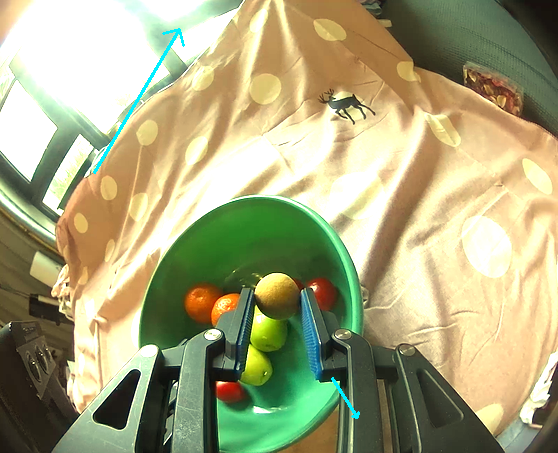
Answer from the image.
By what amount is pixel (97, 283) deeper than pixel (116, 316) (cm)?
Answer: 12.6
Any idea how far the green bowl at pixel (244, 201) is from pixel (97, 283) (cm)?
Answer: 58.9
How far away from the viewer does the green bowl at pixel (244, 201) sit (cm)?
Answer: 18.0
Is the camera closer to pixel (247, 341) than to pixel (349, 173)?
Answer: yes
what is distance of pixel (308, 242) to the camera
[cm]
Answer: 17.3
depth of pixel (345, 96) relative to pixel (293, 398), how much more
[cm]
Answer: 15.7
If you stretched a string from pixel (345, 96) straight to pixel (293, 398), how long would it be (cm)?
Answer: 42.7
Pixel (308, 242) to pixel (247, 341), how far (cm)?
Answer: 10.5
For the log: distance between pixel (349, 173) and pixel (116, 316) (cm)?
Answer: 48.6
